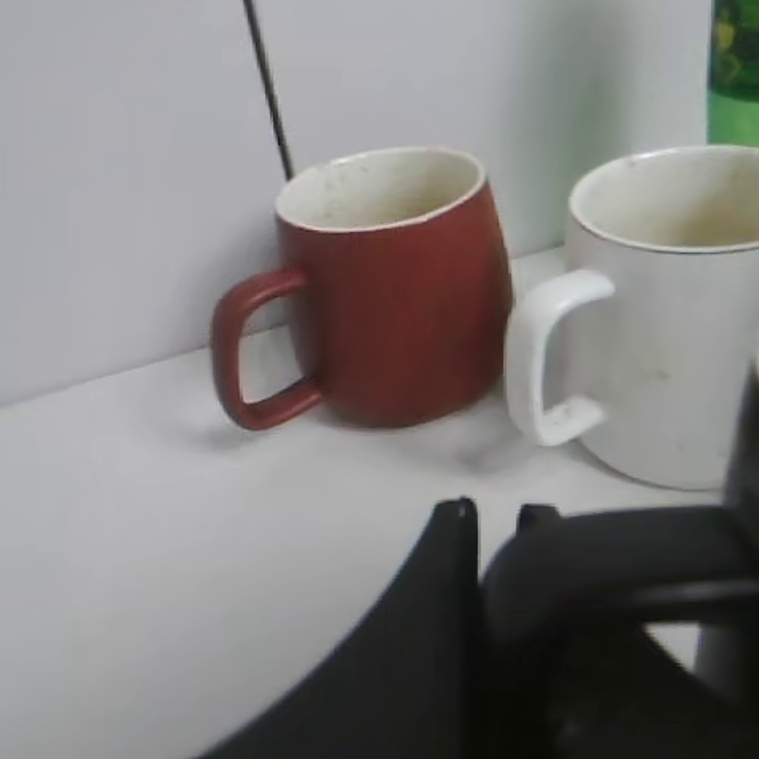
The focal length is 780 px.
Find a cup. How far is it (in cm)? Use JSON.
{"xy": [393, 275], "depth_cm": 26.3}
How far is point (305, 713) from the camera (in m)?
0.066
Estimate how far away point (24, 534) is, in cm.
26.8
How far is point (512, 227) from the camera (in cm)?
40.6
